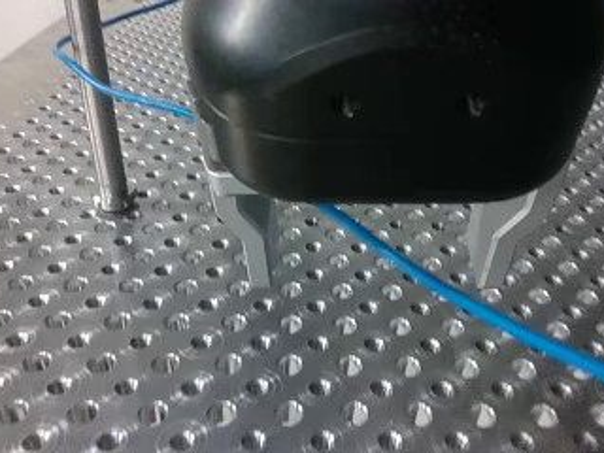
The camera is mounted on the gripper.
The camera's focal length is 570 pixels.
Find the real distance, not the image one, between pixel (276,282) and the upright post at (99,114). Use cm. 10.1 cm.
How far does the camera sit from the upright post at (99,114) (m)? 0.243 m.
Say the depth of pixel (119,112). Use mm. 363 mm.
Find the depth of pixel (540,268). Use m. 0.242 m.
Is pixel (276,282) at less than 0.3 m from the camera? Yes.
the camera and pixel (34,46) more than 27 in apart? No.
